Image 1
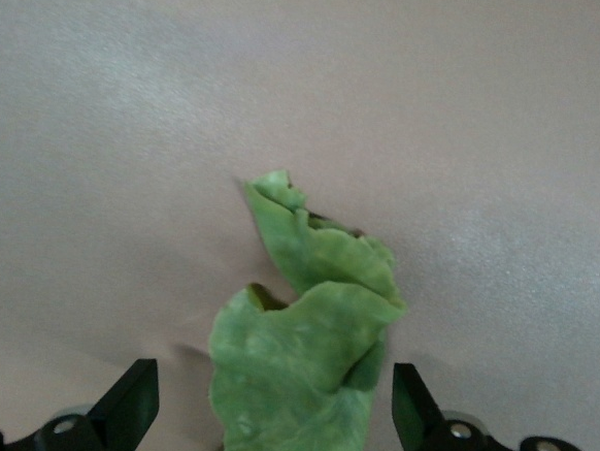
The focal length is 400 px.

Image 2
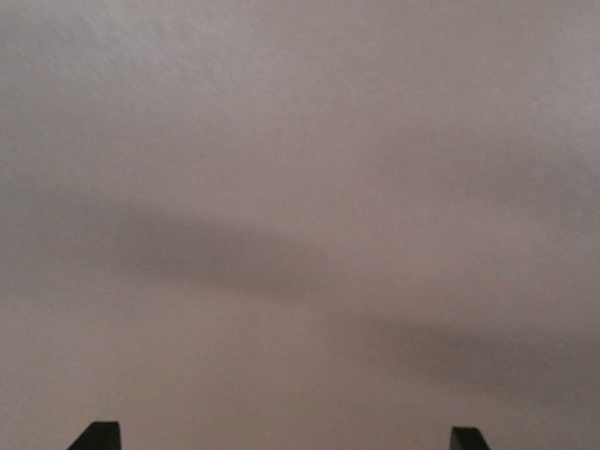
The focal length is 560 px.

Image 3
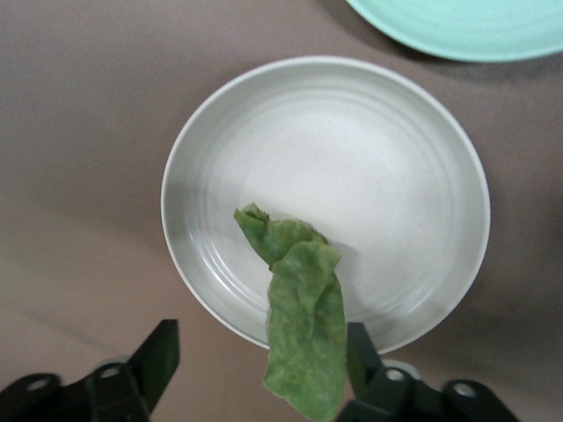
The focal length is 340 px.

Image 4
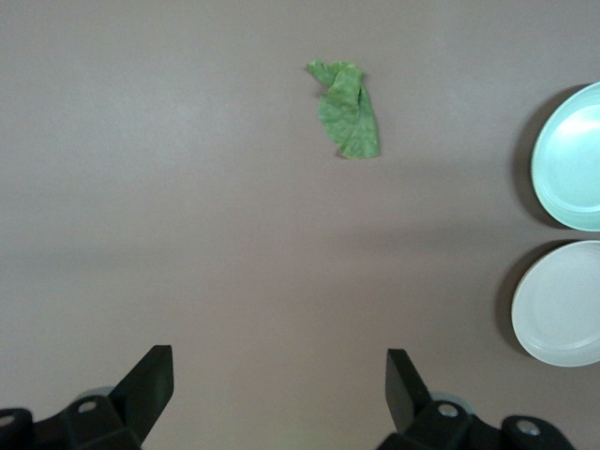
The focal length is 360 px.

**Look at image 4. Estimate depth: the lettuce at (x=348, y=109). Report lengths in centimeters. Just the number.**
47.1

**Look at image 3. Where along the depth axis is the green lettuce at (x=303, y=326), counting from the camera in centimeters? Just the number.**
21.2

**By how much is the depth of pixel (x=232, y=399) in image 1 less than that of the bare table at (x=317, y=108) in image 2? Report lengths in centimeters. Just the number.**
10.0

